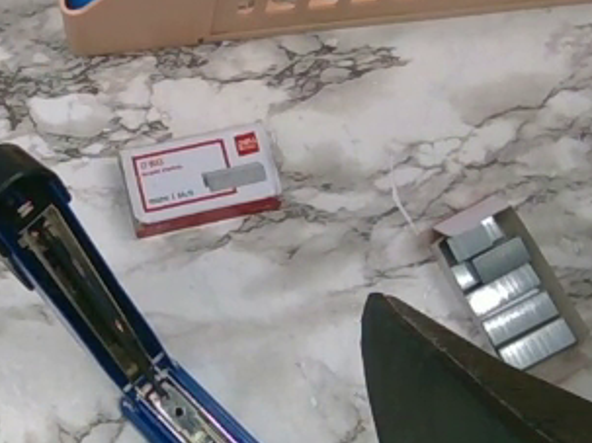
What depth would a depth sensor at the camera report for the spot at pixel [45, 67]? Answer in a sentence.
I'd say 15.6 inches.
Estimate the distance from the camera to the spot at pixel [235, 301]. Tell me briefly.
Maybe 15.1 inches.
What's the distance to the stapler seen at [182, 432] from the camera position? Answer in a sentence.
It's about 13.4 inches away.
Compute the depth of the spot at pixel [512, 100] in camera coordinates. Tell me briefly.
17.1 inches or so.
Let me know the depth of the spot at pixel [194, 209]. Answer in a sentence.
I'd say 14.8 inches.
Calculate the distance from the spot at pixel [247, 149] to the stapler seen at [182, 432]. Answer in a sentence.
It's about 5.1 inches.
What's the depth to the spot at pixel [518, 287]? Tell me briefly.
Roughly 15.9 inches.
